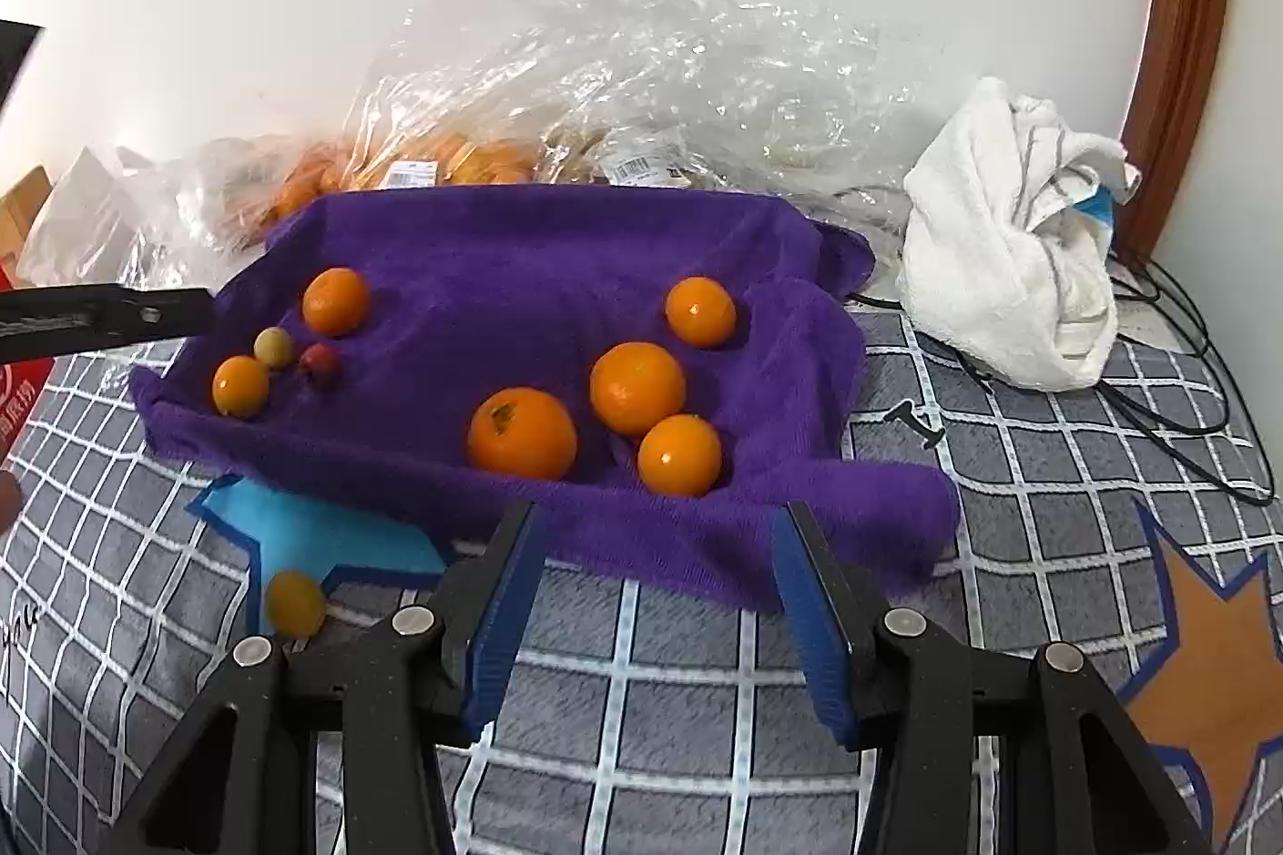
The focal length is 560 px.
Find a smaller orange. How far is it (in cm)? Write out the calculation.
Location: (680, 456)
Edges: (638, 455), (721, 455)
Size in the image = 721 - 638 = 83 px
True size ≈ 3.0 cm
Distance = focal length × true size / size in the image = 560 × 3.0 / 83 = 20.2 cm
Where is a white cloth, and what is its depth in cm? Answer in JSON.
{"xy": [1003, 275], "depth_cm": 22.3}
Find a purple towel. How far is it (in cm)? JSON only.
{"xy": [498, 288], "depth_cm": 31.1}
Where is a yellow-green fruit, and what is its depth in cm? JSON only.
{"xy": [290, 600], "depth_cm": 16.6}
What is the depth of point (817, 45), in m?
0.32
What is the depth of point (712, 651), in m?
0.18
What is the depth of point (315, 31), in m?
0.38
